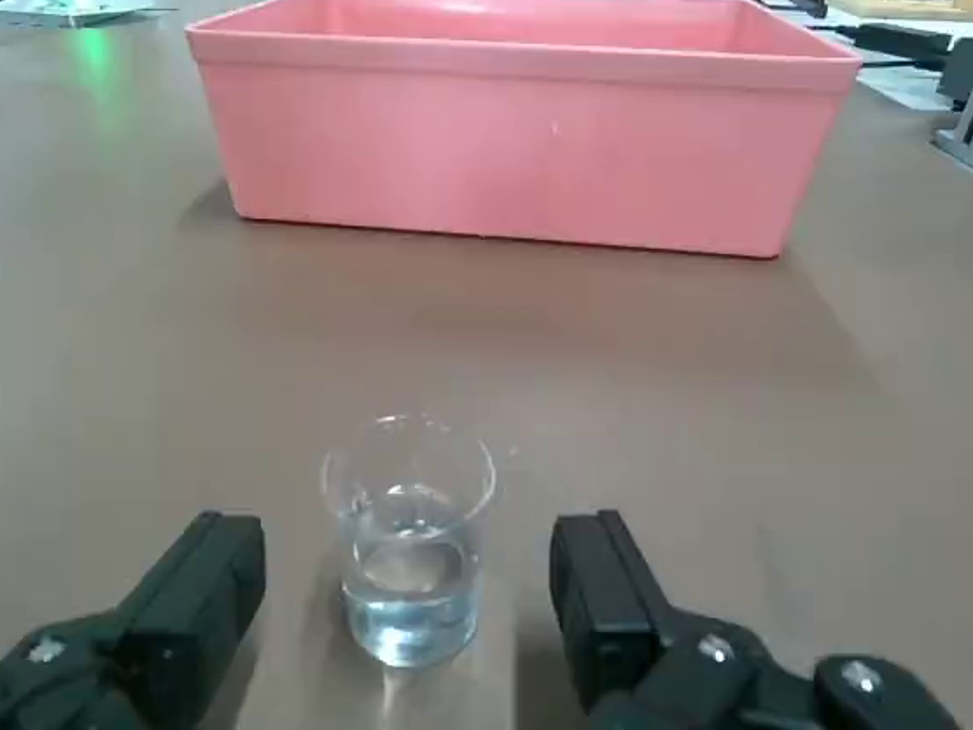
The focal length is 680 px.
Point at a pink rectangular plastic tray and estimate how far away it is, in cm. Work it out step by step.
Pixel: (576, 116)
Edge pixels: (204, 85), (826, 132)
Apparent size = √((826 − 204)² + (132 − 85)²) = 624 px
Actual size ≈ 29.9 cm
Distance from the camera = focal length × actual size ÷ apparent size = 680 × 29.9 ÷ 624 = 32.6 cm
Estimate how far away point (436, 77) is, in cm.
31.8
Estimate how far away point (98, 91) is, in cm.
62.5
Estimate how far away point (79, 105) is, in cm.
58.2
